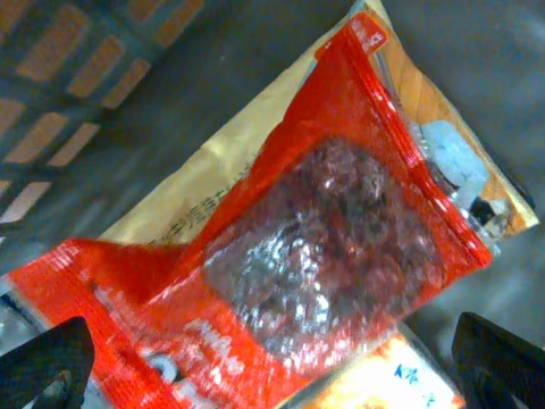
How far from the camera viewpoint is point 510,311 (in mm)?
194

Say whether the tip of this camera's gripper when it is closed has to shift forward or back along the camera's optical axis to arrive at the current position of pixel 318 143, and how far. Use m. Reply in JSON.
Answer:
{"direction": "forward", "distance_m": 0.022}

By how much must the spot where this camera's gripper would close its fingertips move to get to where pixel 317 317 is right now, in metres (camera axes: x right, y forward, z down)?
(0.016, 0.038, 0.007)

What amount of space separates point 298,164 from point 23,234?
15.5 centimetres

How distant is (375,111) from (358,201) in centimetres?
3.0

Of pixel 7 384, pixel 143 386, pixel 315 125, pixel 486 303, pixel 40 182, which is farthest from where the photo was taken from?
pixel 486 303

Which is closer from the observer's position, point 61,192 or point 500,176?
point 500,176

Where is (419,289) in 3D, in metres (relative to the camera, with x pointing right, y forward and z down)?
(0.055, 0.137, 0.032)

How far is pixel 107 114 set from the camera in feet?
0.548

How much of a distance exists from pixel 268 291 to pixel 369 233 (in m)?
0.040

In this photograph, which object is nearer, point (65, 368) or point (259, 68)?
point (65, 368)

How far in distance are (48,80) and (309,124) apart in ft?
0.295

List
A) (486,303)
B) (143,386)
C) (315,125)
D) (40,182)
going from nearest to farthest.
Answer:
(315,125) < (143,386) < (40,182) < (486,303)

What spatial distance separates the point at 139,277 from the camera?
0.428ft

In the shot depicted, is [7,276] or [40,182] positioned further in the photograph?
[40,182]

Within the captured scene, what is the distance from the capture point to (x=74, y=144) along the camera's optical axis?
0.543 ft

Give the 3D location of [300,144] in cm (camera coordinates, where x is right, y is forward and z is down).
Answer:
(0.9, 11.7, -1.9)

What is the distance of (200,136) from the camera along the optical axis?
0.611 ft

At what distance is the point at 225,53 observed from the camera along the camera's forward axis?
0.177 meters

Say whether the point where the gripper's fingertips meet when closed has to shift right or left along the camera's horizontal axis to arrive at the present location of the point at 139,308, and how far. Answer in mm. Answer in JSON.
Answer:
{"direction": "left", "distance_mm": 46}

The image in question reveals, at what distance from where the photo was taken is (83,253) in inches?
5.19

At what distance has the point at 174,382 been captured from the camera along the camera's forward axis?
145 mm

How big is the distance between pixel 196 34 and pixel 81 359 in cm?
14.3

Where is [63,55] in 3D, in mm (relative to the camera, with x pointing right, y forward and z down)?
(-70, 122, -50)

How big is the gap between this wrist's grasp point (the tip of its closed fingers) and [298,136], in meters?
0.060

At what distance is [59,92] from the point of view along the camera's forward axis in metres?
0.134

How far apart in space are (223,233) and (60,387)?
59 mm
